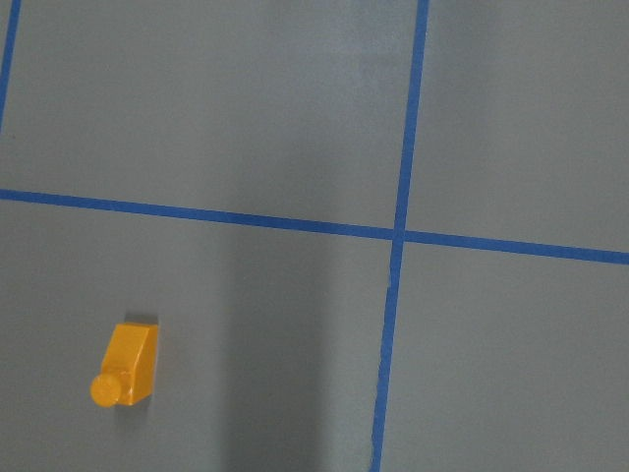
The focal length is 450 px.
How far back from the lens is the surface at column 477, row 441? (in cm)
38 cm
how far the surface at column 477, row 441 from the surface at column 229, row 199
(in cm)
30 cm
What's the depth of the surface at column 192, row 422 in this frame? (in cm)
41 cm
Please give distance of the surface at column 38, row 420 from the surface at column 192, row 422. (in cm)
15 cm
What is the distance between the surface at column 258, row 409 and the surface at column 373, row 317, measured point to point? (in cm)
13 cm
